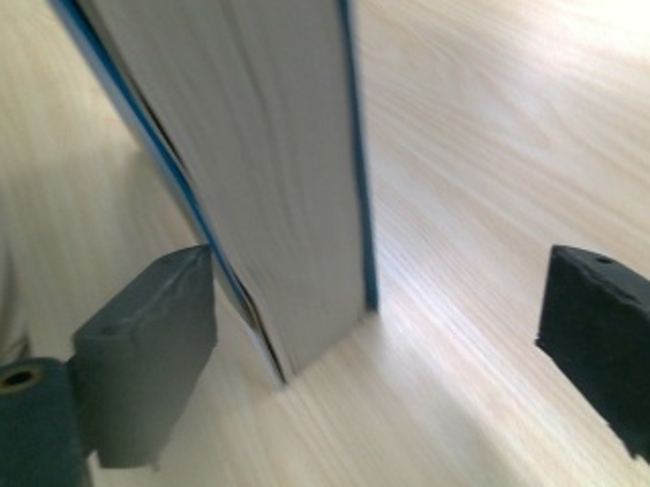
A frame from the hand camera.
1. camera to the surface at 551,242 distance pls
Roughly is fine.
Around 17 cm.
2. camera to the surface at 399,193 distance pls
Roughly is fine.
Around 20 cm.
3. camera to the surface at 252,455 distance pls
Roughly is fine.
Around 15 cm.
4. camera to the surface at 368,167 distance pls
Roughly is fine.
Around 21 cm.
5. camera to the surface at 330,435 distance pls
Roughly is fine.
Around 15 cm.
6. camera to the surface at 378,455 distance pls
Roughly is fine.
Around 14 cm.
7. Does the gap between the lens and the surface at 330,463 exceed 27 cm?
nope
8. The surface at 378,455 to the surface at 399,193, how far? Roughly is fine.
My estimate is 11 cm.
